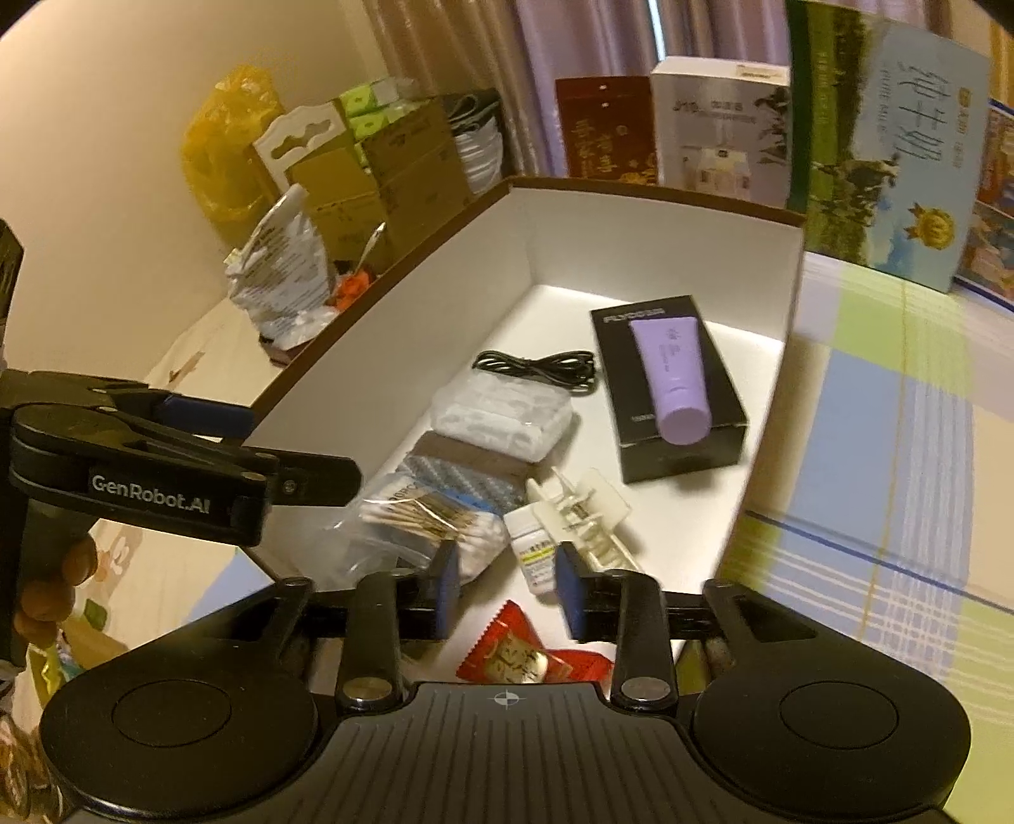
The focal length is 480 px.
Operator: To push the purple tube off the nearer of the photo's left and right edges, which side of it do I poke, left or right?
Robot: Left
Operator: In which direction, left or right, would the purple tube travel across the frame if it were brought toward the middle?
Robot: Left
